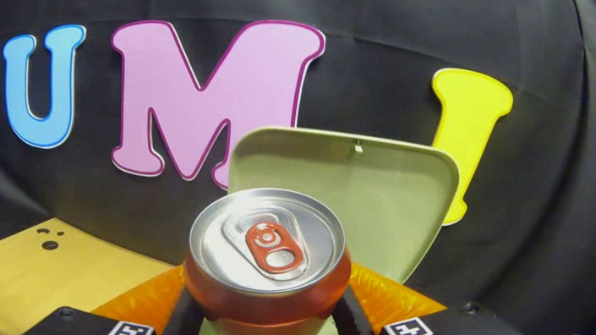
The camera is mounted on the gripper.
From the camera, how far is the can near (266, 272)? -> 7.8 cm
Do you think the lid near (365, 189) or the spot at pixel (50, 138) is closer to the camera? -> the lid near (365, 189)
Figure out whether the spot at pixel (197, 210) or the spot at pixel (211, 99) is nearer the camera. -> the spot at pixel (211, 99)
Tell me which of the spot at pixel (51, 64) and the spot at pixel (177, 331) is more distant from the lens. -> the spot at pixel (51, 64)
is the camera less than 80 cm away from the spot at pixel (258, 69)
Write 1 for yes and 0 for no. -> 1
What's the depth to the spot at pixel (147, 116)? -> 38.2 cm
